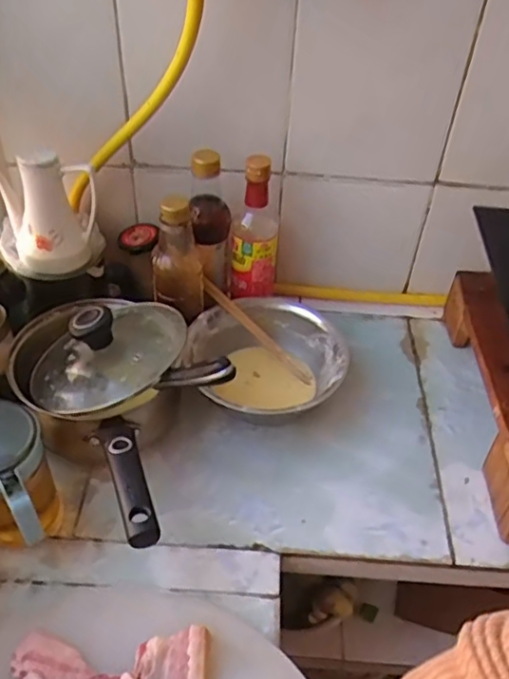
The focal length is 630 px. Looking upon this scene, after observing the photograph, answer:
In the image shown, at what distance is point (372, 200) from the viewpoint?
35.77 inches

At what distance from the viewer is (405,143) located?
4.002 feet

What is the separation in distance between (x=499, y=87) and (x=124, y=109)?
559mm

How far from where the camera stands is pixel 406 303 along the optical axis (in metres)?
1.019

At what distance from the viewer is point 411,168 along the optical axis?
4.384ft

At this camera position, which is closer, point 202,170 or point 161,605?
point 161,605

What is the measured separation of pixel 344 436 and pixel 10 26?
636 mm

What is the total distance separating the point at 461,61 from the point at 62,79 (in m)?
0.546

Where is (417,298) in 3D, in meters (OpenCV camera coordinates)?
(0.265, -0.066, 1.024)

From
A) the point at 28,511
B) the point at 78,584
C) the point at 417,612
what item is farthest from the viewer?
the point at 417,612

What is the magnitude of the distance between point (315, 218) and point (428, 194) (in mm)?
167

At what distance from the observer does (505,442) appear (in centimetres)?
69.4

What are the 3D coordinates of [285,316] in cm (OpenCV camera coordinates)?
(4.4, -3.2, 89.2)

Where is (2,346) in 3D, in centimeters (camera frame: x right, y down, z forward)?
(-31.2, 0.8, 78.1)

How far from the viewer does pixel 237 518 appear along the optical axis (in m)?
0.692

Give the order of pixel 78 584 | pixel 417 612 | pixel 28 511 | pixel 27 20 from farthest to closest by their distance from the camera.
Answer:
pixel 417 612 → pixel 27 20 → pixel 78 584 → pixel 28 511

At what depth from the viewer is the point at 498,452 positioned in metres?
0.716

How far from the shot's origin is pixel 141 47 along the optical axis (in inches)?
29.86

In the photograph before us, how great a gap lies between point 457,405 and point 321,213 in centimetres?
34.1

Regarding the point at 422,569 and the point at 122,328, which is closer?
the point at 422,569

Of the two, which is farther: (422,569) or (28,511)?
(422,569)

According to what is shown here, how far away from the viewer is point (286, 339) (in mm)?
898

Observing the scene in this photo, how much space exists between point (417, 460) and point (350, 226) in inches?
14.85
